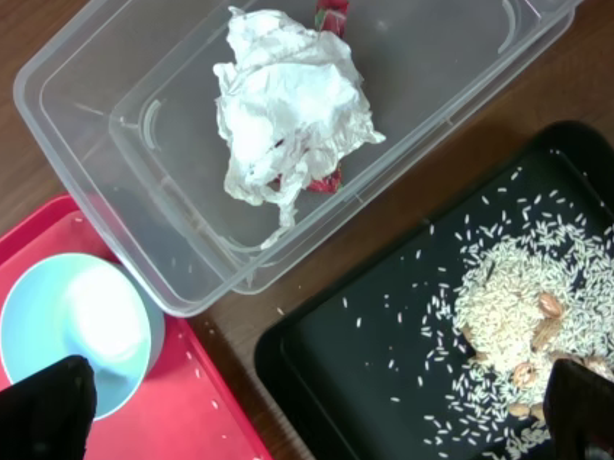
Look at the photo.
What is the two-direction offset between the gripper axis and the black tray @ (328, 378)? 0.01 m to the right, 0.19 m down
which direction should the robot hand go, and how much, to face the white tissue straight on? 0.02 m to the left, 0.00 m up
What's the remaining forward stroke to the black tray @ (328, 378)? About 0.19 m
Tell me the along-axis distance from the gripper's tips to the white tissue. About 0.24 m
